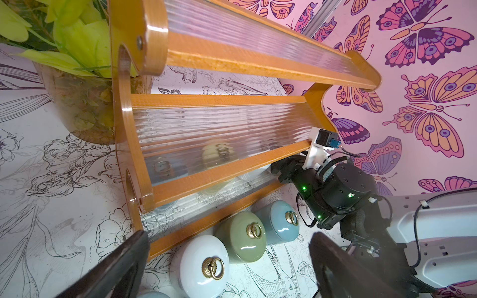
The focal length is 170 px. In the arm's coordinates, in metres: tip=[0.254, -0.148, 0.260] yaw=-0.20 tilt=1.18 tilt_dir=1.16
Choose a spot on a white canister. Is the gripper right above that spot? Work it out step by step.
White canister: pixel (199, 265)
Where the gripper would land: (160, 269)
Gap right in the picture ≈ 0.038 m
Gap up in the picture ≈ 0.002 m
Picture right, in the arm's axes = (cos(yaw), sin(yaw)) = (cos(-0.20), sin(-0.20)) = (0.980, -0.199)
Picture up, in the arm's axes = (-sin(yaw), cos(yaw)) = (0.199, 0.980)
Move = gap right · picture right + gap up · picture up = 0.038 · (0.980, -0.199) + 0.002 · (0.199, 0.980) = (0.038, -0.006) m
New position = tip + move = (0.254, -0.148) + (0.038, -0.006) = (0.292, -0.154) m
Length of the move = √(0.038² + (-0.006)²) = 0.038 m
Lined up (within 0.02 m)? 0.038 ≥ 0.02, so no
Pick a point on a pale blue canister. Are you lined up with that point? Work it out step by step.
Pale blue canister: pixel (277, 215)
Where the gripper would land: (160, 269)
Gap right in the picture ≈ 0.189 m
Gap up in the picture ≈ 0.082 m
Picture right, in the arm's axes = (cos(yaw), sin(yaw)) = (cos(-0.20), sin(-0.20)) = (0.980, -0.199)
Picture up, in the arm's axes = (-sin(yaw), cos(yaw)) = (0.199, 0.980)
Move = gap right · picture right + gap up · picture up = 0.189 · (0.980, -0.199) + 0.082 · (0.199, 0.980) = (0.202, 0.043) m
New position = tip + move = (0.254, -0.148) + (0.202, 0.043) = (0.456, -0.105) m
Length of the move = √(0.202² + 0.043²) = 0.207 m
Lined up (within 0.02 m)? 0.207 ≥ 0.02, so no
